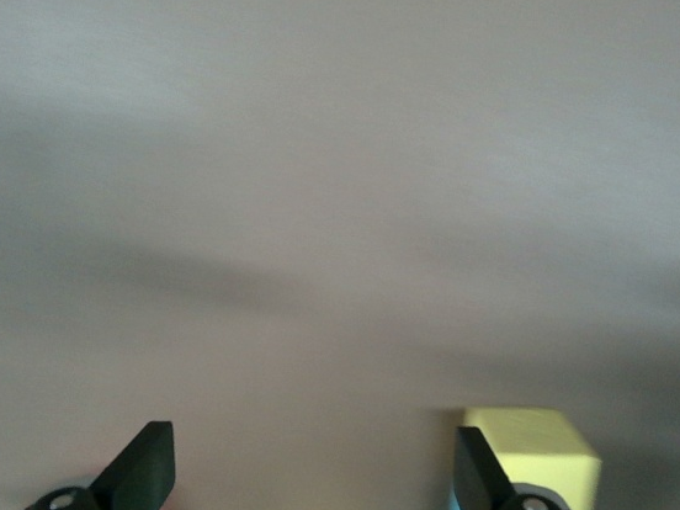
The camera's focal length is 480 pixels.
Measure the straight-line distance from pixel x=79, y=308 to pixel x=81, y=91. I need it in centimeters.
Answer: 14.3 centimeters.
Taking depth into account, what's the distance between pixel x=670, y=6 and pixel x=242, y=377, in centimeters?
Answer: 36.2 centimeters.
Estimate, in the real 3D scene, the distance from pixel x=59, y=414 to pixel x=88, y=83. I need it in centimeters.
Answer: 23.2 centimeters.
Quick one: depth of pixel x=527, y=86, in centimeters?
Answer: 29.9 centimeters.
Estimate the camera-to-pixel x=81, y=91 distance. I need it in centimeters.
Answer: 30.0 centimeters.
